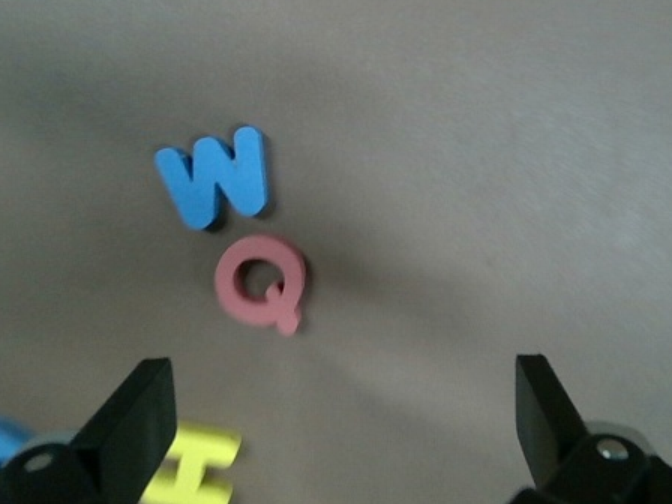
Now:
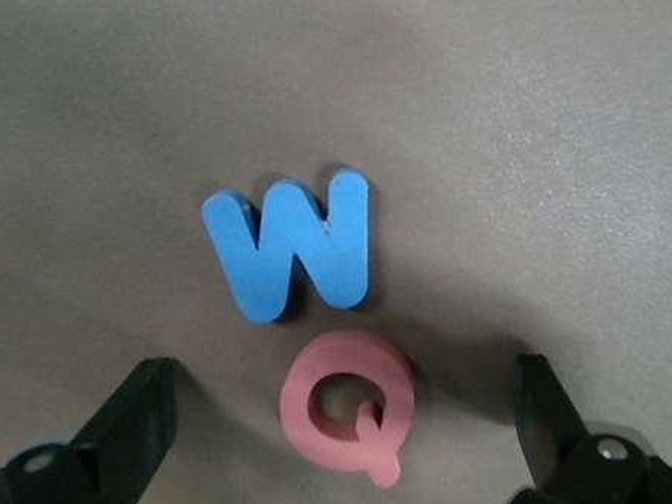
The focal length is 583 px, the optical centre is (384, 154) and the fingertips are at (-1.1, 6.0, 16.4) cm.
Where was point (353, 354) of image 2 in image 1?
[261, 248]
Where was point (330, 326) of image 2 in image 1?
[247, 231]
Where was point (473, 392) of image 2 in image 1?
[346, 269]
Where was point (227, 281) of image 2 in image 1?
[173, 204]
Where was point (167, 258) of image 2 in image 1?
[134, 195]
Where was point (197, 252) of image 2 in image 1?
[151, 188]
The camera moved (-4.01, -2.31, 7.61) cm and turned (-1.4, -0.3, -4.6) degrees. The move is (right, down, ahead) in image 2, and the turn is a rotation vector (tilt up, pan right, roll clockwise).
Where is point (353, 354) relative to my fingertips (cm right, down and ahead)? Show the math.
In image 1: (261, 248)
Lens distortion: small
Without the rotation = (261, 248) rotated by (1.4, 0.3, 4.6) degrees = (258, 223)
Disparity in y = 223 − 354 = -131 px
Pixels from centre = 223 − 154 = 69 px
Depth = (focal length × move down − pixels from centre × move ahead) ÷ disparity = (583 × (-2.31) − 69 × 7.61) ÷ (-131) = (-1346.73 − 525.09) ÷ (-131) = -1871.82 ÷ (-131) = 14.3 cm
Right of the camera = (x − centre x) × depth ÷ focal length = (353 − 384) × 14.3 ÷ 583 = -0.8 cm
Down from the camera = (y − centre y) × depth ÷ focal length = (354 − 154) × 14.3 ÷ 583 = 4.9 cm
From the fingertips = (right, down, depth) − fingertips = (-0.8, 4.9, 14.3) − (-1.1, 6.0, 16.4) = (0.3, -1.1, -2.1) cm
Between the fingers? maybe
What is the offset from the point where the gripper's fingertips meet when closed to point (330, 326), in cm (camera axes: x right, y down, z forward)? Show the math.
In image 1: (247, 231)
Lens distortion: small
Without the rotation = (247, 231) rotated by (1.4, 0.3, 4.6) degrees = (245, 205)
Disparity in y = 205 − 326 = -121 px
Pixels from centre = 205 − 154 = 51 px
Depth = (focal length × move down − pixels from centre × move ahead) ÷ disparity = (583 × (-2.31) − 51 × 7.61) ÷ (-121) = (-1346.73 − 388.11) ÷ (-121) = -1734.84 ÷ (-121) = 14.3 cm
Right of the camera = (x − centre x) × depth ÷ focal length = (330 − 384) × 14.3 ÷ 583 = -1.3 cm
Down from the camera = (y − centre y) × depth ÷ focal length = (326 − 154) × 14.3 ÷ 583 = 4.2 cm
From the fingertips = (right, down, depth) − fingertips = (-1.3, 4.2, 14.3) − (-1.1, 6.0, 16.4) = (-0.2, -1.8, -2.1) cm
Between the fingers? no
